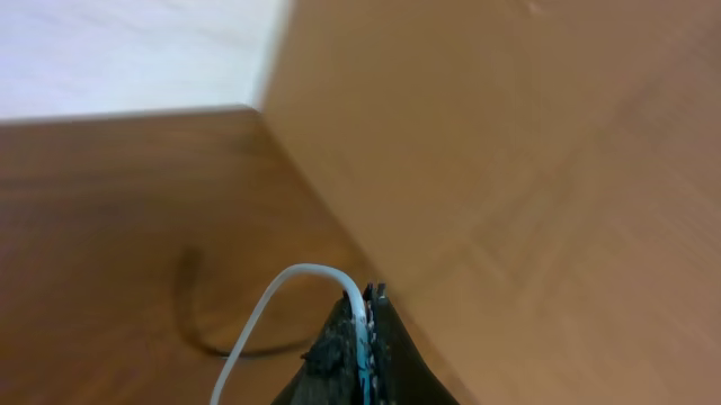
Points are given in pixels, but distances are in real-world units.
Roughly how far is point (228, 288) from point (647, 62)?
0.46 metres

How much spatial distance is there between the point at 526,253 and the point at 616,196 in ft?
0.34

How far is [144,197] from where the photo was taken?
1.483 feet

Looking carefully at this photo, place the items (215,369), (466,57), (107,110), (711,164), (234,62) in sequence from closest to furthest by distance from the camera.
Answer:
(711,164) → (215,369) → (466,57) → (107,110) → (234,62)

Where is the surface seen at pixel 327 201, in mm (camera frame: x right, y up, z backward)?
(-48, -2, -586)

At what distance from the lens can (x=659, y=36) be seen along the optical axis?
295mm

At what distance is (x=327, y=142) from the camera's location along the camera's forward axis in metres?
0.56

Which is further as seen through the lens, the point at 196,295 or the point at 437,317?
the point at 437,317

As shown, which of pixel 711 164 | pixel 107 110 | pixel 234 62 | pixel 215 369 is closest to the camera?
pixel 711 164

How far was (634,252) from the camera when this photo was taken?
33.4 cm

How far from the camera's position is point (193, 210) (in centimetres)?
47.0

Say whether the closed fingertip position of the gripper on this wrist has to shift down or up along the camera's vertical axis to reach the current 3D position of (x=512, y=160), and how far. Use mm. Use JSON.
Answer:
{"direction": "up", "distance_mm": 78}

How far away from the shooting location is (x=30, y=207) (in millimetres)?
385

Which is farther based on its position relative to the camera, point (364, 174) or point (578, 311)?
point (364, 174)

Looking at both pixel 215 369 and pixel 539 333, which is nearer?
pixel 215 369

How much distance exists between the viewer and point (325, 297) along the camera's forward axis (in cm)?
46.4

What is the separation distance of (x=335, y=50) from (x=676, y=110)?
15.00 inches

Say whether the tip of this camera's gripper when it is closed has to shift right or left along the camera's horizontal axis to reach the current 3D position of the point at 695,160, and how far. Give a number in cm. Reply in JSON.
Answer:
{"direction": "right", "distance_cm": 27.7}

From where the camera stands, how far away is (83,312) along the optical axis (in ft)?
1.12

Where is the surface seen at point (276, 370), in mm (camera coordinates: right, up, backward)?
(-84, -178, -380)

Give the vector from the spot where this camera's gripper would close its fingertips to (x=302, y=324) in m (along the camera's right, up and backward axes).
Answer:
(-0.064, -0.110, -0.333)

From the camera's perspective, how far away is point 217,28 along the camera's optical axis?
0.48 m

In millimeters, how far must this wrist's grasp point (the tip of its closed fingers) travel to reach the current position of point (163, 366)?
327

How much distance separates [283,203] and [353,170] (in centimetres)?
11.5

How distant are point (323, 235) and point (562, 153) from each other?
32.3 centimetres

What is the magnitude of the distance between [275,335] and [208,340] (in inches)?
2.73

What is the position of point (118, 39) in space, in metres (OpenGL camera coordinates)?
(-0.273, 0.185, -0.414)
